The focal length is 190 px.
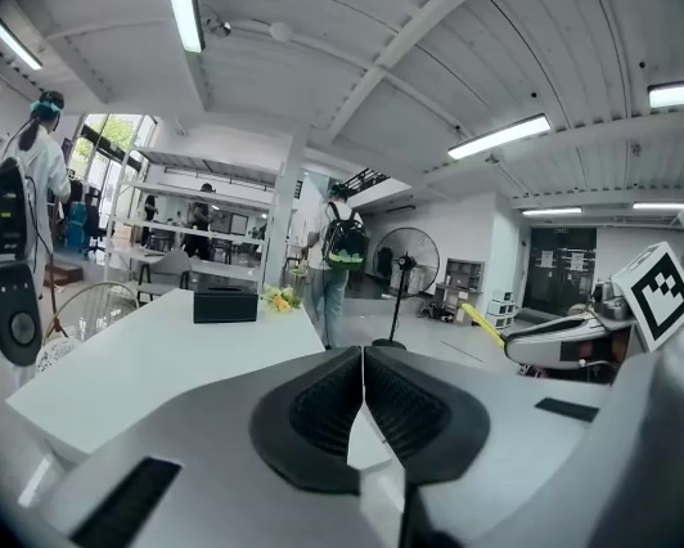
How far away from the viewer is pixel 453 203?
3.849 m

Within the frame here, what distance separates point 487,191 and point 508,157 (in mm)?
1300

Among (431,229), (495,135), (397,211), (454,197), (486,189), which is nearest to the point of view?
(495,135)

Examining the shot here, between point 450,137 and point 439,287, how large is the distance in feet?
9.622

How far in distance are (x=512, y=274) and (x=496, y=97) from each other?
397.4 centimetres

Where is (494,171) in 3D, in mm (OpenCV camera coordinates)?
(2570, -1711, 2425)

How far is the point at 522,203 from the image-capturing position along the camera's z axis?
2.960 metres

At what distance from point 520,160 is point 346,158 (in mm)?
2771

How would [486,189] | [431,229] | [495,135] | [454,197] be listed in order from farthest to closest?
[431,229] > [454,197] > [486,189] > [495,135]

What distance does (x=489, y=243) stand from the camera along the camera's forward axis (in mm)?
3136

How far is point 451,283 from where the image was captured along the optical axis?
12.552 ft

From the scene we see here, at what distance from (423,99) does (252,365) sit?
265.5 cm

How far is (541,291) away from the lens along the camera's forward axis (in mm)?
3700

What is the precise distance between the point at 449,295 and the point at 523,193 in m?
2.713

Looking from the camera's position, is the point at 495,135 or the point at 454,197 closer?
the point at 495,135

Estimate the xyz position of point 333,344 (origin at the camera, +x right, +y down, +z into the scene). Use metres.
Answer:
(-0.099, 0.772, 2.100)

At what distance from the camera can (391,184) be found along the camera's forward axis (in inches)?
165.15

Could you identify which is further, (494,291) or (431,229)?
(431,229)

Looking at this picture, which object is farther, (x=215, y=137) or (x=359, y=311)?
(x=215, y=137)

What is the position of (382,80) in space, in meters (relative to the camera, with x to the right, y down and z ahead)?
(0.368, -1.997, 1.412)

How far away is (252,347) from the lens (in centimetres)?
48.3

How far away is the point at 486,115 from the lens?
1.390 meters

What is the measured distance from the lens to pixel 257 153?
16.807ft
